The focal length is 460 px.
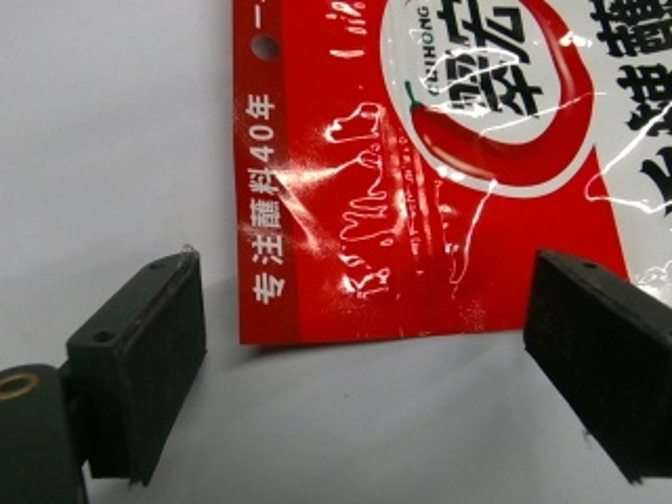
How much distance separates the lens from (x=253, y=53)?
0.12 meters

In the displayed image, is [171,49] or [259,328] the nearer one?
[259,328]

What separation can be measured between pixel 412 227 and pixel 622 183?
6.2cm

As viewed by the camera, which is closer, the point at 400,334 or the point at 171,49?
the point at 400,334

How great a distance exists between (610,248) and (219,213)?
10.3 centimetres

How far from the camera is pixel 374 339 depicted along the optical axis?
0.11 meters

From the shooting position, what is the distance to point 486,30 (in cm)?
14.1

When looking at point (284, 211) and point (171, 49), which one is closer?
point (284, 211)

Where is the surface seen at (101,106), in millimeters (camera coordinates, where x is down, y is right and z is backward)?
(-41, -66, -125)

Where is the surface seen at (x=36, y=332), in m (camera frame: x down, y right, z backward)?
(0.019, -0.069, -0.102)

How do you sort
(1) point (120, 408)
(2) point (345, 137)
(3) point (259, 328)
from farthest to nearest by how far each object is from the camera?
(2) point (345, 137), (3) point (259, 328), (1) point (120, 408)

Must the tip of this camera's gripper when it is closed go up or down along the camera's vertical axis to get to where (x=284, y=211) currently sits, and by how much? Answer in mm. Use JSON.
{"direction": "up", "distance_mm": 18}

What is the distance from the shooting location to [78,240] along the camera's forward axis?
11.1 centimetres

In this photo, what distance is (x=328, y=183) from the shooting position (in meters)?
0.12

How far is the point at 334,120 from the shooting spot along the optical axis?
123 millimetres

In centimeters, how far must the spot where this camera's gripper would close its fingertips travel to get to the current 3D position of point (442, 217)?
2.8

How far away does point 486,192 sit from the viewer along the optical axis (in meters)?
0.12

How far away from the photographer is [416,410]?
10.6 centimetres

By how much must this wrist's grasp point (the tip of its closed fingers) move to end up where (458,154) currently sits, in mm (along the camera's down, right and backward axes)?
(-34, 29, -12)

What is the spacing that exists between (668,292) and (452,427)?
0.223 ft

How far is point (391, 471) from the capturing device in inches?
3.98

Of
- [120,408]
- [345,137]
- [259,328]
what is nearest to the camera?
[120,408]

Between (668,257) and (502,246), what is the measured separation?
45 mm

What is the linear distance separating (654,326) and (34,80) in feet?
0.51

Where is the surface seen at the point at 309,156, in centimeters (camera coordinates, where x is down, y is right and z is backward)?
(-2.5, -0.7, -11.8)

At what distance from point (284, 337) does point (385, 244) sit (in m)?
0.03

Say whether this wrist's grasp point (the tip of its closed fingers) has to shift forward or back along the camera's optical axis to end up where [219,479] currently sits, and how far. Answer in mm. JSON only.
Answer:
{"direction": "back", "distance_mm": 18}
